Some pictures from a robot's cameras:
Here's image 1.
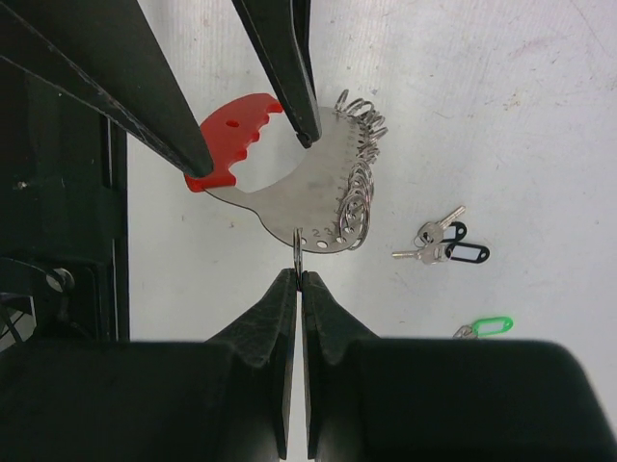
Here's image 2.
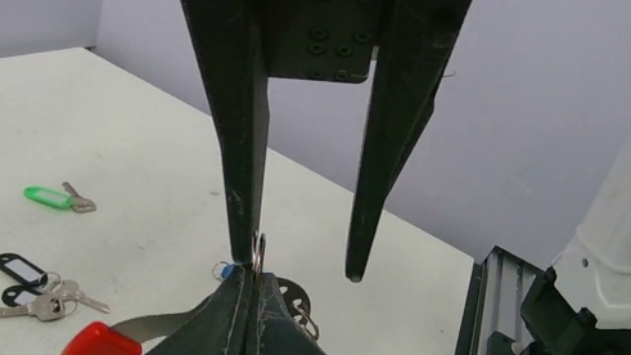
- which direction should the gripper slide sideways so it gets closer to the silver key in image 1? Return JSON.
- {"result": "right"}
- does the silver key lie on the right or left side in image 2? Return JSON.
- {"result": "left"}
